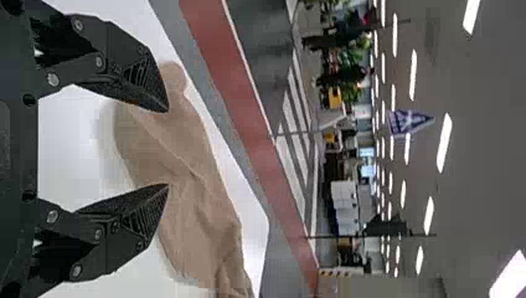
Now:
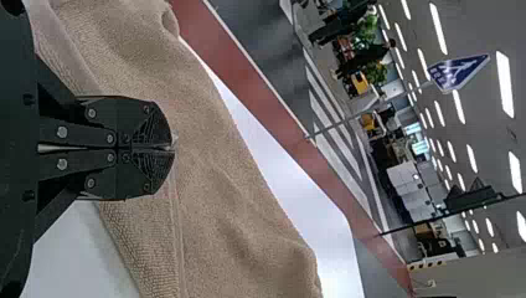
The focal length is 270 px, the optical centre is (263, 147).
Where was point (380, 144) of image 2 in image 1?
[333, 158]
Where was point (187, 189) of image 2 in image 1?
[172, 189]
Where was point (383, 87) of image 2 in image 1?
[354, 107]
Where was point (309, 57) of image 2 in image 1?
[296, 58]
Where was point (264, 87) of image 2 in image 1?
[245, 79]
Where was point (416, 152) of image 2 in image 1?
[362, 173]
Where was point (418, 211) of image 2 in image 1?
[346, 226]
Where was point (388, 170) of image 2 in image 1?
[332, 184]
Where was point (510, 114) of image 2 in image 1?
[439, 170]
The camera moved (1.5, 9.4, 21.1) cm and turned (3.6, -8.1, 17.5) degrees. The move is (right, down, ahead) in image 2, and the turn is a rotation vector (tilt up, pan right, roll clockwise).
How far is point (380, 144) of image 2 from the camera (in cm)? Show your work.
Same point in image 1: (333, 158)
Lens distortion: small
Without the rotation = (333, 158) rotated by (-3.6, 8.1, -17.5) degrees = (378, 147)
Shift in y = 147 - 144 = 3 px, too small to triangulate
Depth by eye: about 788.4 cm
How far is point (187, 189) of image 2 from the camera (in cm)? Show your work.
Same point in image 1: (172, 189)
Lens distortion: small
Without the rotation = (172, 189) rotated by (-3.6, 8.1, -17.5) degrees = (230, 224)
Shift in x = 230 - 187 = 43 px
Pixels from centre = 230 - 263 = -33 px
Depth = (focal length * move right - pixels from centre * move ahead) / shift = (270 * 1.5 - (-33) * 21.1) / 43 = (405 - (-696.3)) / 43 = 1101.3 / 43 = 25.6 cm
